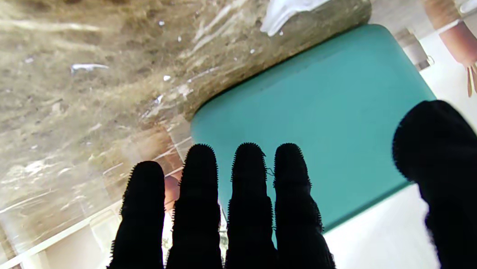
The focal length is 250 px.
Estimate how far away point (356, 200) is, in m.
0.208
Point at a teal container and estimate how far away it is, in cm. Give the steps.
Location: (327, 102)
Opposite edges: (283, 62), (359, 211)
Size in pixels = √((359 - 283)² + (211 - 62)²) = 167 px
Real size ≈ 14.7 cm
Depth = focal length · real size / size in pixels = 250 · 14.7 / 167 = 22.0 cm
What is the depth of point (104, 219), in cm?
57.1
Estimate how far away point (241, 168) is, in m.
0.108
